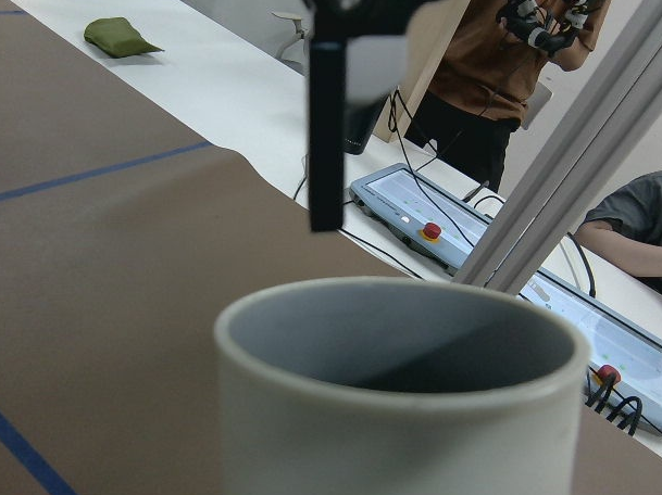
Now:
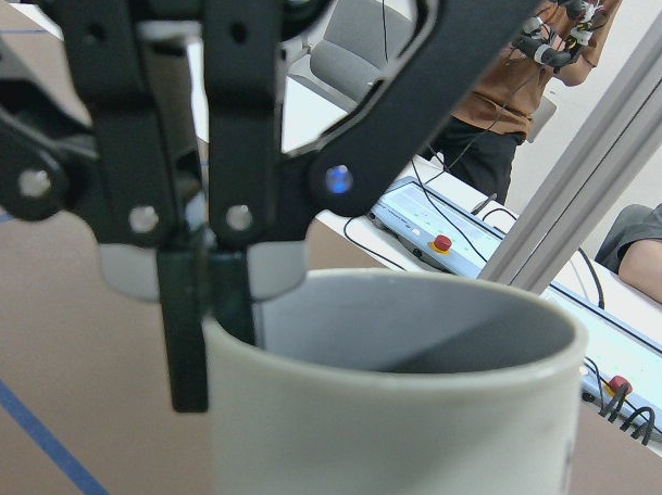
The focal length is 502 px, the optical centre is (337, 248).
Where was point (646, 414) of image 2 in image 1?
[634, 403]
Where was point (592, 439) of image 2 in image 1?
[578, 429]
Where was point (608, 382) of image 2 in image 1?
[596, 371]
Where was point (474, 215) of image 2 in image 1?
[465, 202]
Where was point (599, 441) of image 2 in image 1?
[587, 435]
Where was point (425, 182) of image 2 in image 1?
[416, 169]
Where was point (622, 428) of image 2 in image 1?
[609, 418]
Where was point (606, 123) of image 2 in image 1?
[593, 106]
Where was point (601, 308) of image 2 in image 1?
[592, 297]
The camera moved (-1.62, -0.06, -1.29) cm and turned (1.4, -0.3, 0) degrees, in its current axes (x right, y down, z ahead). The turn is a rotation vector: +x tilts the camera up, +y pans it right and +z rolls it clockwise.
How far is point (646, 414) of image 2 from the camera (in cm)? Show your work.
In image 1: (634, 403)
Lens distortion: small
With the camera's turn undone = (634, 403) rotated by (-1.4, 0.3, 0) degrees = (640, 417)
Shift in x = 640 - 646 = -6 px, too small to triangulate
Depth by eye ≈ 68.7 cm
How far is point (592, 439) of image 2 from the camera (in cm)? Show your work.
In image 1: (578, 429)
Lens distortion: small
With the camera's turn undone = (578, 429) rotated by (-1.4, 0.3, 0) degrees = (583, 443)
Shift in x = 583 - 592 = -9 px, too small to triangulate
Depth by eye ≈ 51.4 cm
